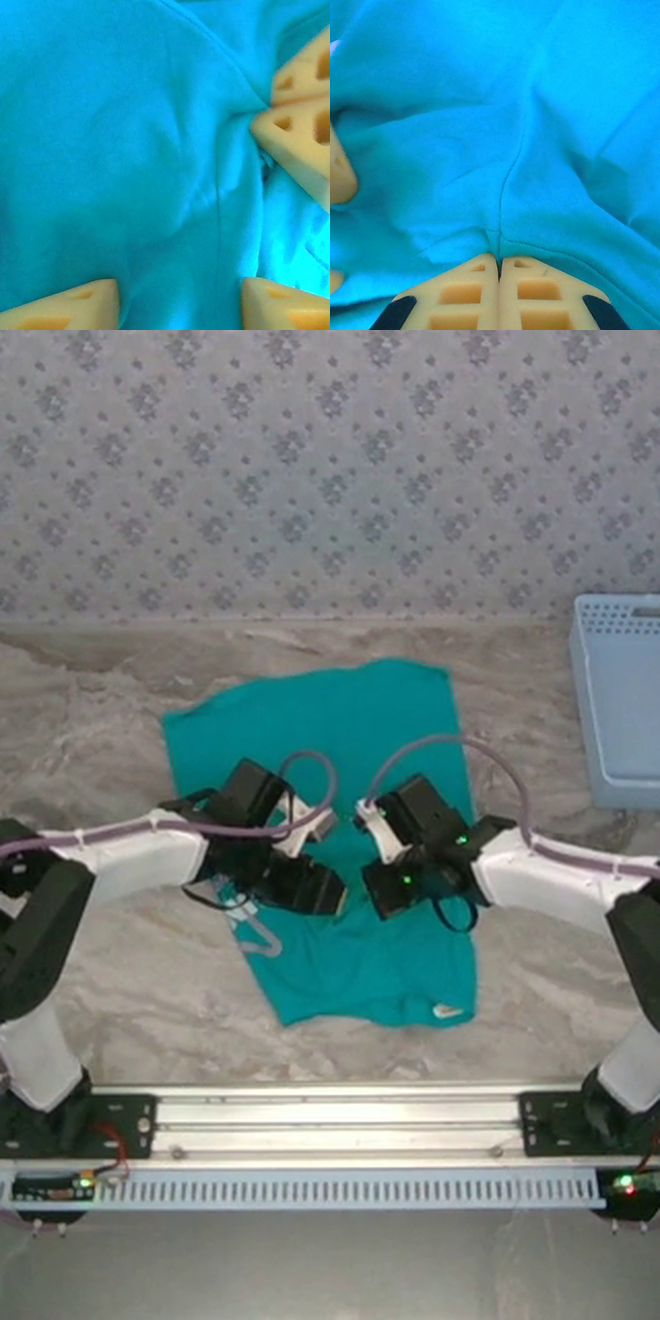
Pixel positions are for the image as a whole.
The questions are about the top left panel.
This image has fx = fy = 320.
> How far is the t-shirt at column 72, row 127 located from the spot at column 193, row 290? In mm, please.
Roughly 56 millimetres.
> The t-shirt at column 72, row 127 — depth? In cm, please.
Roughly 8.0 centimetres.
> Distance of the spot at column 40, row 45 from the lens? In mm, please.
Roughly 78 millimetres.
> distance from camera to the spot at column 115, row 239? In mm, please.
Roughly 84 millimetres.
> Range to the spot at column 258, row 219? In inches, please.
Roughly 3.8 inches.
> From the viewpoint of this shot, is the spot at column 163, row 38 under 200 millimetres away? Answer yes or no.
Yes.
